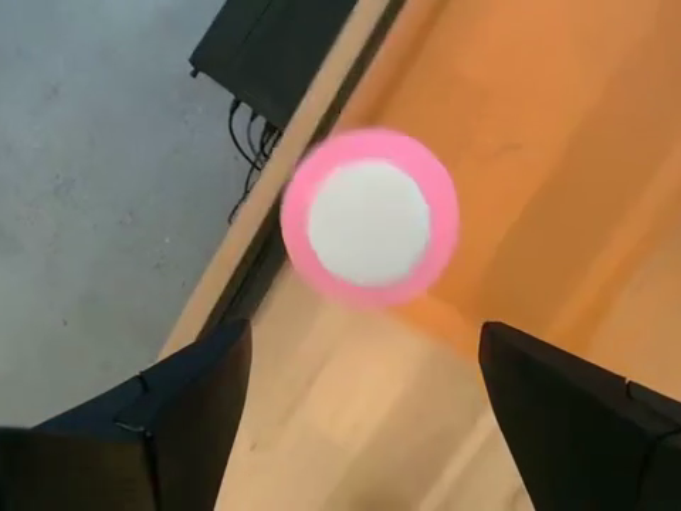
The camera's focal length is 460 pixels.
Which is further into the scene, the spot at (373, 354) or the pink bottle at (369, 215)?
The spot at (373, 354) is deeper.
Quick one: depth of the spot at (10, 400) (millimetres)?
Roughly 1223 mm from the viewpoint.
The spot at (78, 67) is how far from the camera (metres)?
It's 1.116 m away.
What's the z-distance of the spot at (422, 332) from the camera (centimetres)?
26.6 cm.
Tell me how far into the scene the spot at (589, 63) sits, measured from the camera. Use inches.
Maybe 9.6 in.
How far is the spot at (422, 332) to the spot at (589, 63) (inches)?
Roughly 6.6 in.
